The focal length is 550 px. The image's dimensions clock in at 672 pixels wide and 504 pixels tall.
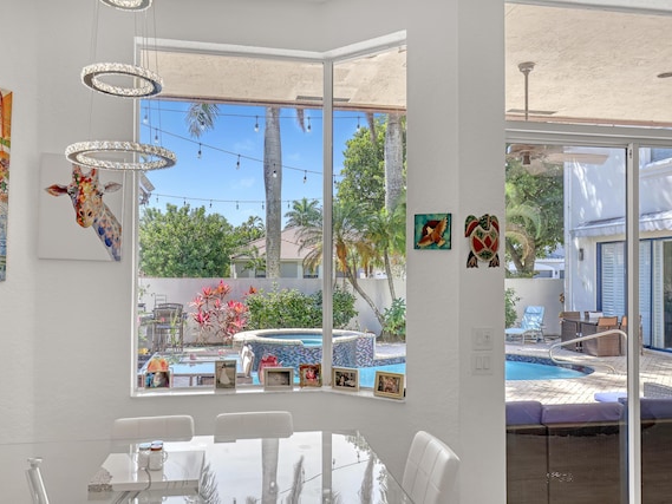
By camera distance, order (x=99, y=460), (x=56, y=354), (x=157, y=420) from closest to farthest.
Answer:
(x=99, y=460), (x=157, y=420), (x=56, y=354)

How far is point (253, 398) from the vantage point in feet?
10.8

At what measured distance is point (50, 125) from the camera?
3.12 m

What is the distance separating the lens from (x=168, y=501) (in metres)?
1.71

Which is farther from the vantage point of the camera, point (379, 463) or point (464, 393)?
point (464, 393)

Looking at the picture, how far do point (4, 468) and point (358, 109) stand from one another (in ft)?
8.66

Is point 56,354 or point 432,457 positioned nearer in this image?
point 432,457

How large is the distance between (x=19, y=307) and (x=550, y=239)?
9.95ft

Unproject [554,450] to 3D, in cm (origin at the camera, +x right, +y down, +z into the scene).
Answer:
(126, 115, 319)

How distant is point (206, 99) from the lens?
11.4ft

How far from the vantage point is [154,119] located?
340 cm

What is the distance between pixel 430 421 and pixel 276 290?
1227mm

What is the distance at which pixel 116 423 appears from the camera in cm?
256

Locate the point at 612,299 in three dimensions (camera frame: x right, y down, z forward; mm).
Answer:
(1659, 284, 3319)

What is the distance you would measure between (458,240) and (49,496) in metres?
2.17

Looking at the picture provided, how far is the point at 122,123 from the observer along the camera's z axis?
323cm

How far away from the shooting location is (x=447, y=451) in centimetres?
204

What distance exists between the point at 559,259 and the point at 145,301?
2.49 meters

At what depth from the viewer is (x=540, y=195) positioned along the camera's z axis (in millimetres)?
3249

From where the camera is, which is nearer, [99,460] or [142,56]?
[99,460]

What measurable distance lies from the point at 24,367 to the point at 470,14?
10.2 ft

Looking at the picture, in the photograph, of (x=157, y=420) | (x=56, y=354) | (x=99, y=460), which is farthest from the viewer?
(x=56, y=354)

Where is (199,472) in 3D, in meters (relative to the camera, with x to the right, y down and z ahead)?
(-0.49, 0.78, 1.95)
